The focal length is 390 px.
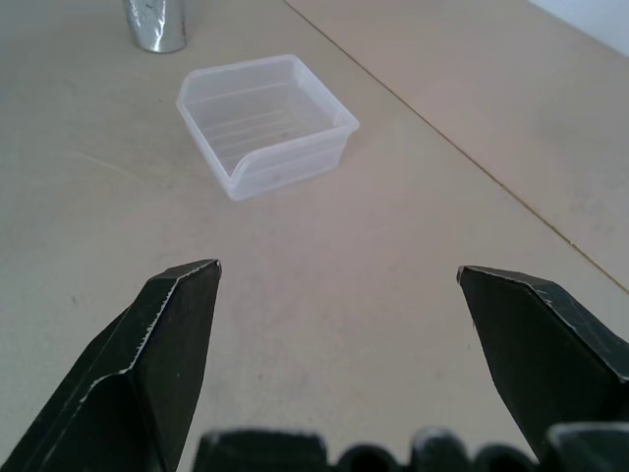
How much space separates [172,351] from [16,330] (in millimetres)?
201

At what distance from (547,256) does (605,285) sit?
0.048 m

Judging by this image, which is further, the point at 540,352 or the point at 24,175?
the point at 24,175

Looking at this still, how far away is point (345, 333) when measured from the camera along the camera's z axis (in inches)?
9.61

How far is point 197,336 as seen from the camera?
0.084 meters

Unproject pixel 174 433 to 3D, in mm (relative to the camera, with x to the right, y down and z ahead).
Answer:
(-24, 36, 70)

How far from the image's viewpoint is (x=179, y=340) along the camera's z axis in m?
0.074

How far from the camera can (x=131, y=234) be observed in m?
0.260

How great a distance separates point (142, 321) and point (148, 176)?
0.822 ft

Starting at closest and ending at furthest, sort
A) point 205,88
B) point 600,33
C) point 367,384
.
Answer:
1. point 367,384
2. point 205,88
3. point 600,33

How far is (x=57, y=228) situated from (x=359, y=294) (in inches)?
8.03

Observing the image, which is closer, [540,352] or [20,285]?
[540,352]

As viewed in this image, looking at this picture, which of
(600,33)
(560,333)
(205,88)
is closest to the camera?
(560,333)

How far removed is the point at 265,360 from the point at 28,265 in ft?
0.514

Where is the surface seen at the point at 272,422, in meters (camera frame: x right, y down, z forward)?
(-0.019, 0.100, 0.209)

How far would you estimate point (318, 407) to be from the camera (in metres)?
0.217

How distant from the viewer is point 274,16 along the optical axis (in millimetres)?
467

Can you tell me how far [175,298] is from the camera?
7.3cm

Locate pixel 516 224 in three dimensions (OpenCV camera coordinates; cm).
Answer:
(17.7, -1.0, 32.8)

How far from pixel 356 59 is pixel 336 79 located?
0.172 feet

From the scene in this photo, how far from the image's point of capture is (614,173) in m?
0.399

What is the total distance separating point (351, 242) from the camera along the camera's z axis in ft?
0.941

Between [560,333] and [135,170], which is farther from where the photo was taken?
[135,170]
